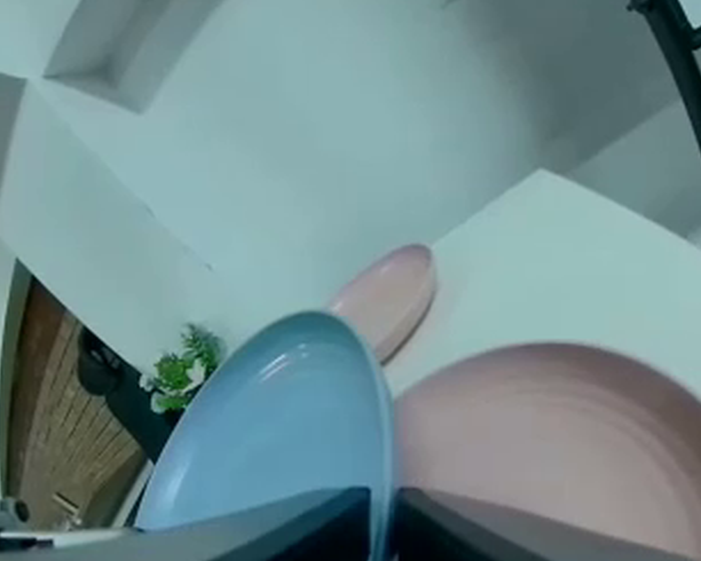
How far back from the lens is the surface at (262, 344)?
9.1 in from the camera.
How far back from the lens is the surface at (516, 234)?
14.3 in from the camera.
How far back from the lens is the surface at (473, 392)?
7.9 in from the camera.
How far back from the lens is the surface at (523, 90)?
21.7 in from the camera.
